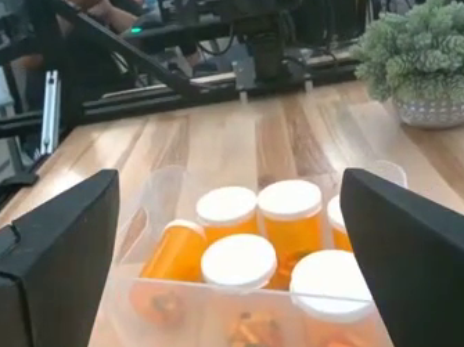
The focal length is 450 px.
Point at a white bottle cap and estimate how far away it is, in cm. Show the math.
Pixel: (290, 198)
Edges: (258, 200), (320, 200)
Apparent size = 320 - 258 = 62 px
Real size ≈ 4.4 cm
Distance = focal length * real size / apparent size = 450 * 4.4 / 62 = 31.9 cm
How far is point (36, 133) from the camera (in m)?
0.842
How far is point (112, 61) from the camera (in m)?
0.899
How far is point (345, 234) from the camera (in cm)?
29.3
